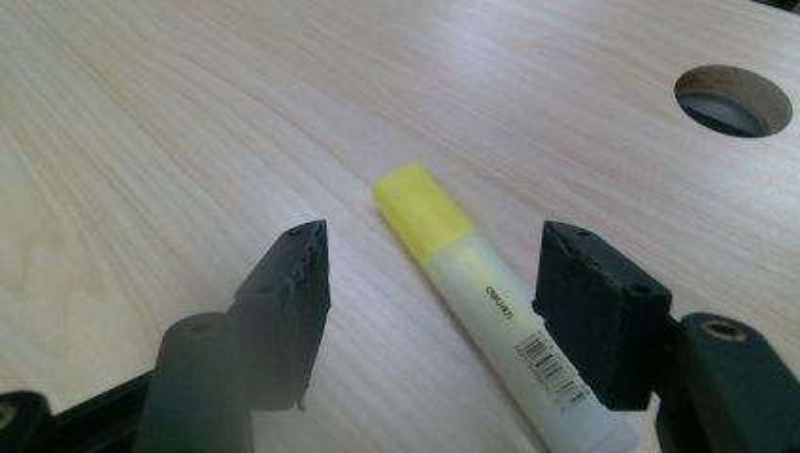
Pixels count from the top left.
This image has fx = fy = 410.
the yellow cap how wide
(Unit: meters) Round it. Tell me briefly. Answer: roughly 0.02 metres
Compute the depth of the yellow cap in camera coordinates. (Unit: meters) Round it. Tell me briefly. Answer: About 0.15 metres.
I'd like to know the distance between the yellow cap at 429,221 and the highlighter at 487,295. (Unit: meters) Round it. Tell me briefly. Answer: Estimated: 0.03 metres.
